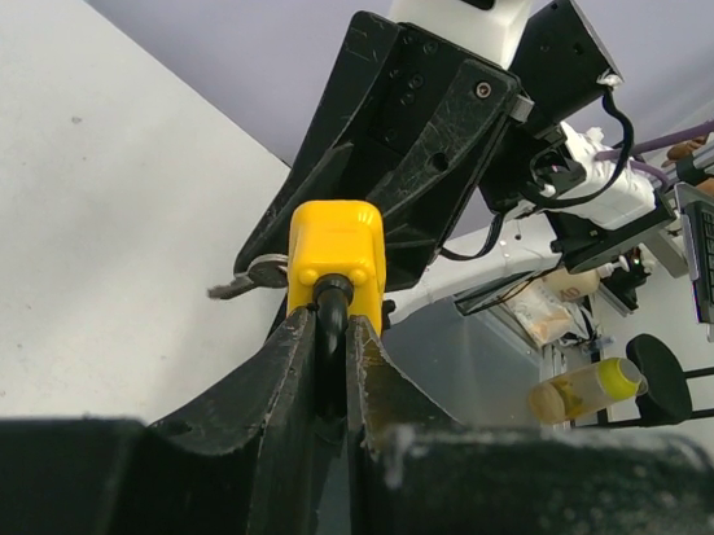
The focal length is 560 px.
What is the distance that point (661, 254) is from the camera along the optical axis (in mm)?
850

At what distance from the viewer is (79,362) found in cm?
51.5

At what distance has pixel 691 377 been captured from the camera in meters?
2.019

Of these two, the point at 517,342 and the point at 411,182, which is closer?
the point at 411,182

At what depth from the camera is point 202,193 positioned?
0.707m

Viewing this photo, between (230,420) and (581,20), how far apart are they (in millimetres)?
266

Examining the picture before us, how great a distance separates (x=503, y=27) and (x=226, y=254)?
0.520 meters

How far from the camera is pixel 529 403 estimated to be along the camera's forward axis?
965 mm

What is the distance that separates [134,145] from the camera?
670mm

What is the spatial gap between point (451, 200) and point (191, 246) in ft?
1.570

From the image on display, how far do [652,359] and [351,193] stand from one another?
1.913 m

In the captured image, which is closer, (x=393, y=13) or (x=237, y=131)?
(x=393, y=13)

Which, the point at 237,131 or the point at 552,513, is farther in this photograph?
the point at 237,131

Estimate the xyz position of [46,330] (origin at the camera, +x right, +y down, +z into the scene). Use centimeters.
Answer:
(-28.4, 5.8, 50.8)

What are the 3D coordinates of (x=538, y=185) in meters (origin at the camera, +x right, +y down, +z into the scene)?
(0.112, -0.051, 0.348)

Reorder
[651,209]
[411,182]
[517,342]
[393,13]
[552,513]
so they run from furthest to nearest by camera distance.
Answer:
[517,342] → [651,209] → [393,13] → [411,182] → [552,513]

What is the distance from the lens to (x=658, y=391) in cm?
177.6

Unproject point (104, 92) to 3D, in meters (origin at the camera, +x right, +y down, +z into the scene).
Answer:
(-0.310, -0.214, 0.678)

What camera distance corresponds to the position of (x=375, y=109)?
23.4cm

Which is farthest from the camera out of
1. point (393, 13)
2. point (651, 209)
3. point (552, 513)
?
point (651, 209)

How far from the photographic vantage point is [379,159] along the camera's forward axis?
244 mm

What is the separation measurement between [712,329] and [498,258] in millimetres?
288

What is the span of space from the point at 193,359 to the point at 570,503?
59.8cm
